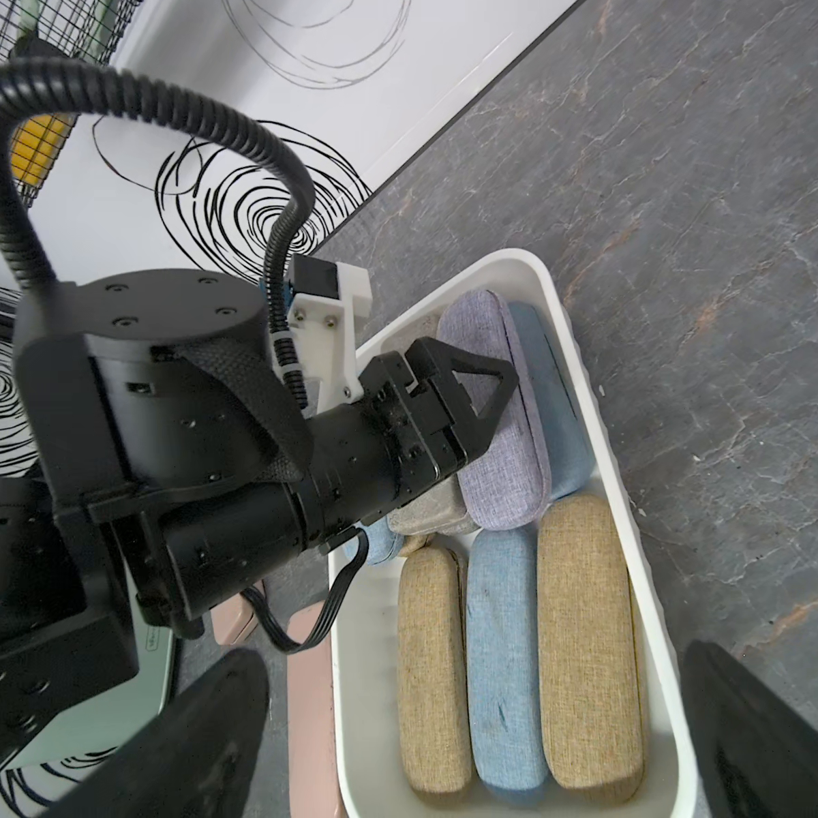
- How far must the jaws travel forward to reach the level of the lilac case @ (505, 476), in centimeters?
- 18.7cm
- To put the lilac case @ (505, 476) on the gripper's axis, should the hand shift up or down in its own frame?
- Down
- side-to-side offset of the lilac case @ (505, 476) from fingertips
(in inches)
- Right by 0.7in
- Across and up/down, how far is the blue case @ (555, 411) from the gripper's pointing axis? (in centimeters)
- Right by 5.5cm and down by 5.8cm
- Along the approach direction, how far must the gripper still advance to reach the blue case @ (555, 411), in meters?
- 0.226m
